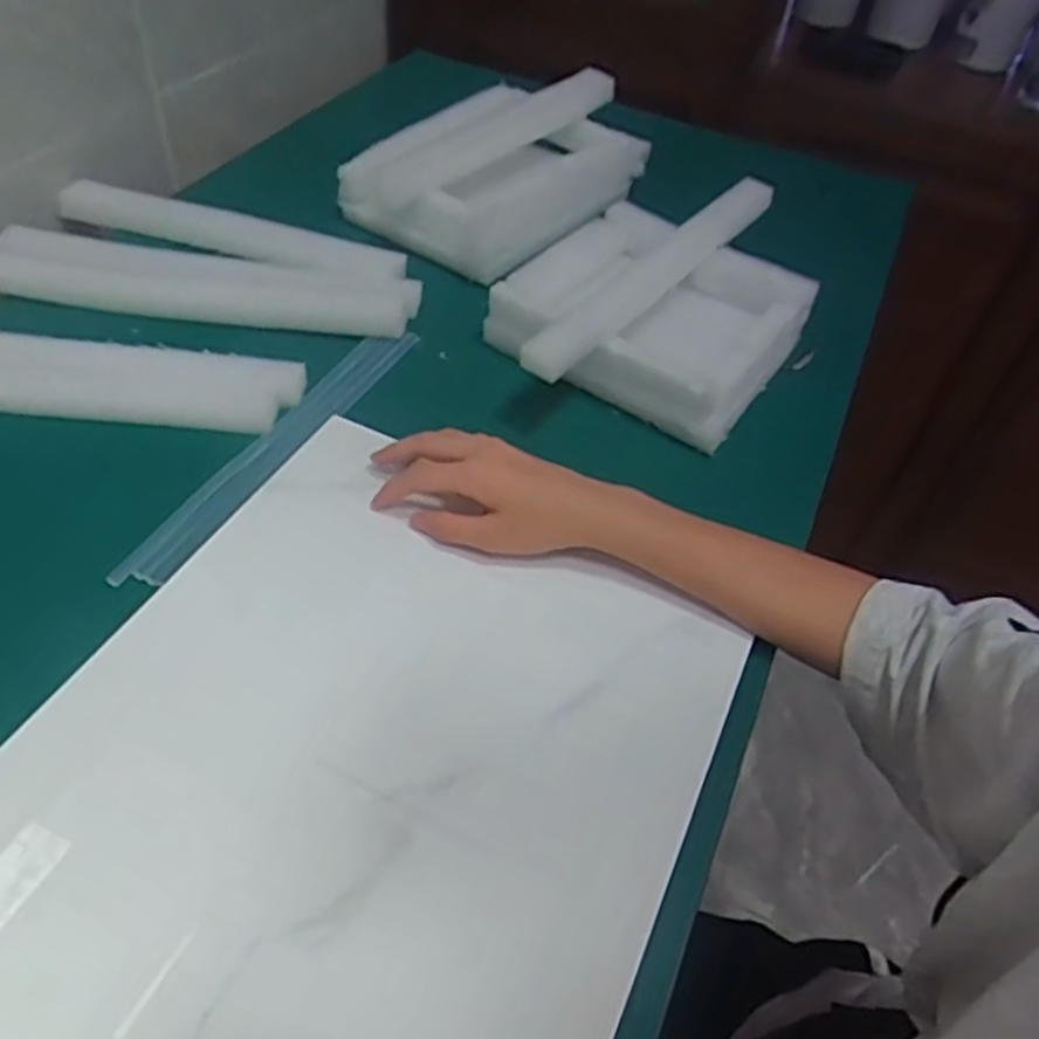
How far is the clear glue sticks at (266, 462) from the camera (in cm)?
54.9
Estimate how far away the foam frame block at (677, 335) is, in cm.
64.2
